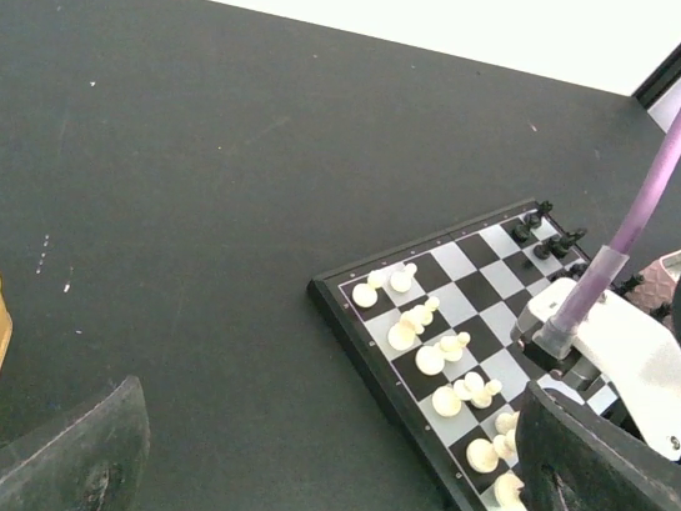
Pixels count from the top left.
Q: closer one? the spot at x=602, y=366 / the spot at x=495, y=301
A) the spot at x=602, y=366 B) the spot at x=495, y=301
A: A
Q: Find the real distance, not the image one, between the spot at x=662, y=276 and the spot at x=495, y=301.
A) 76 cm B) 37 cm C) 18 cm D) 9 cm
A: C
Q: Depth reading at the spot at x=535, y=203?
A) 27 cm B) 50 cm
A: B
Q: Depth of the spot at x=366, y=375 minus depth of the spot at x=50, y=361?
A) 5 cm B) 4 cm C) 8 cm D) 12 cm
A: A
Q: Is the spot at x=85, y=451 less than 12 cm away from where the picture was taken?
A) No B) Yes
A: B
